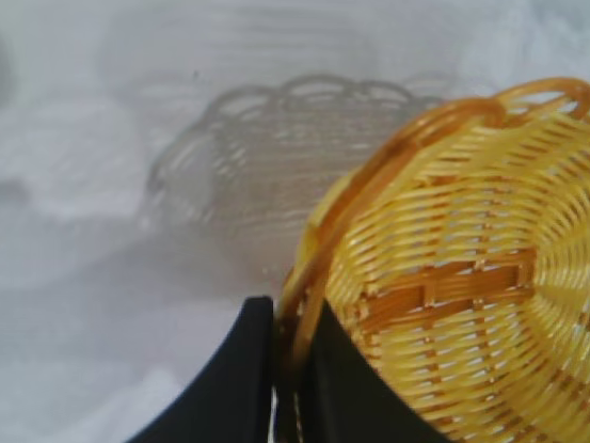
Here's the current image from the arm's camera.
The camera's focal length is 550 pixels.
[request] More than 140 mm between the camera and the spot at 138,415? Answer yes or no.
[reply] yes
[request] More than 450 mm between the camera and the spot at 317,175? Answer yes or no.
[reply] no
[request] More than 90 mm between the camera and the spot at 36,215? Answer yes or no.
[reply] yes
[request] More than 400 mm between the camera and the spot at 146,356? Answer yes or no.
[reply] no
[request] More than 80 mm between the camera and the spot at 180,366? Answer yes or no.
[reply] yes
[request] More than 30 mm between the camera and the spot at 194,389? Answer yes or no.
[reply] yes
